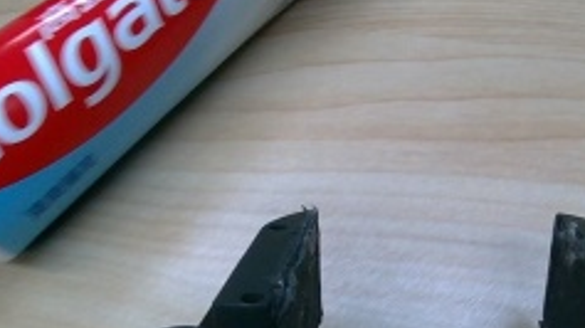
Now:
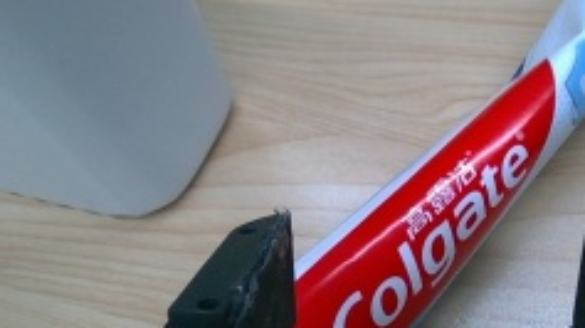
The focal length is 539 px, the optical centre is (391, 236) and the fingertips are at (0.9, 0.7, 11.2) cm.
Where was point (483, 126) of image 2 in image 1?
out of view
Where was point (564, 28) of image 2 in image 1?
out of view
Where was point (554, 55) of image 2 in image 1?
out of view
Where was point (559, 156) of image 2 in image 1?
[313, 8]
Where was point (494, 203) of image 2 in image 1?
[174, 10]
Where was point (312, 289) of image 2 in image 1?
out of view
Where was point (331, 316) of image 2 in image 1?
out of view
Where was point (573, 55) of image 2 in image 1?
out of view
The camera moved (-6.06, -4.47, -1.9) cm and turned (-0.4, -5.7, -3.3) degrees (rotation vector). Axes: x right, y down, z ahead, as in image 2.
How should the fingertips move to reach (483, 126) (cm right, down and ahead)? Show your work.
Match in image 1: out of view, so can't triangulate
Depth by eye ≈ 14.5 cm
Right of the camera = (x - centre x) × depth / focal length = (483 - 391) × 14.5 / 539 = 2.5 cm
Down from the camera = (y - centre y) × depth / focal length = (126 - 236) × 14.5 / 539 = -3.0 cm
Offset = (right, down, depth) - fingertips = (2.5, -3.0, 14.5) - (0.9, 0.7, 11.2) = (1.6, -3.7, 3.3) cm
Would closing now pinch that exact spot? no
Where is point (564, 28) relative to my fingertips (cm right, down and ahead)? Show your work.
Match in image 1: out of view, so can't triangulate
Depth by eye ≈ 16.5 cm
Right of the camera = (x - centre x) × depth / focal length = (564 - 391) × 16.5 / 539 = 5.3 cm
Down from the camera = (y - centre y) × depth / focal length = (28 - 236) × 16.5 / 539 = -6.4 cm
Offset = (right, down, depth) - fingertips = (5.3, -6.4, 16.5) - (0.9, 0.7, 11.2) = (4.4, -7.1, 5.3) cm
Would closing now pinch that exact spot? no
